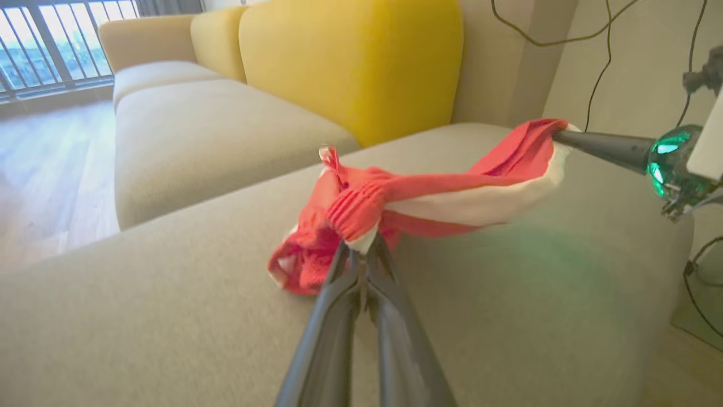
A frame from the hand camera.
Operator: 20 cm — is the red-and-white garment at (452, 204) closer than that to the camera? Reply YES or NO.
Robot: YES
